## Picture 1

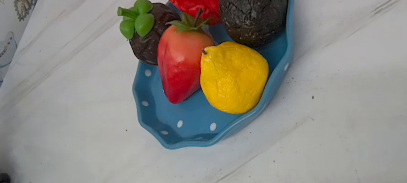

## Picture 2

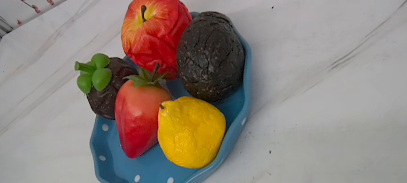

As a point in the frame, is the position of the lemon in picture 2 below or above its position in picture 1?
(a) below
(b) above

a

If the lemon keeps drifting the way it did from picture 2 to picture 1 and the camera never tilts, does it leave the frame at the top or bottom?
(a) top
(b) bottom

a

